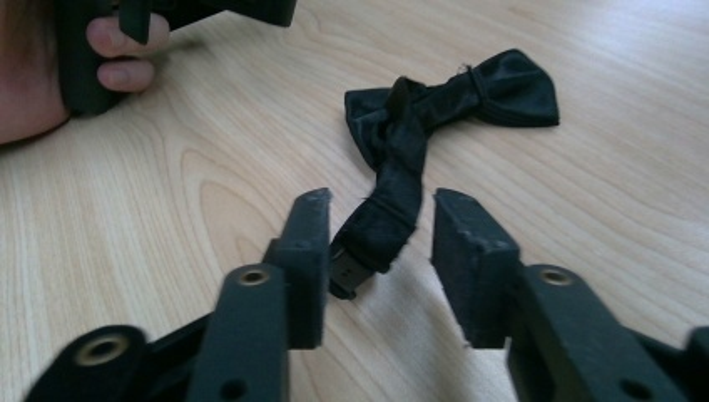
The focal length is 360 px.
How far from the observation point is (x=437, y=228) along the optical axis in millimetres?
94

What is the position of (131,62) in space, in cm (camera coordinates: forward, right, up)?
(20.3, -12.5, 7.7)

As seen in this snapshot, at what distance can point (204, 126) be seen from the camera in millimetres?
194

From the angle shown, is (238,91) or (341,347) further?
(238,91)

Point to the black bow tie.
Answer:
(452, 104)

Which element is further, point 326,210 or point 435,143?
point 435,143

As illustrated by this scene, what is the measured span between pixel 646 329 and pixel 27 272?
22.0 cm

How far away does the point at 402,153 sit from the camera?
107 millimetres

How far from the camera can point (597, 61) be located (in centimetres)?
19.2

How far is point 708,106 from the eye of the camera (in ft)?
0.53

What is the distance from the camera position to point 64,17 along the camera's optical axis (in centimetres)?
18.3

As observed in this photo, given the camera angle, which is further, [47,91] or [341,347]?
[47,91]

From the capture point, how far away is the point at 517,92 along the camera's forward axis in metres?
0.17

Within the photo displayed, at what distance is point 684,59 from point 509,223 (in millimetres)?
146

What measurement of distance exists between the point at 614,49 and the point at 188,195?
0.23 meters

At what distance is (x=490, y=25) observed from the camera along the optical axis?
0.23m

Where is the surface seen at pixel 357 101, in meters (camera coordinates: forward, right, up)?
(0.170, 0.002, 0.046)

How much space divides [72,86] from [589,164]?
260mm
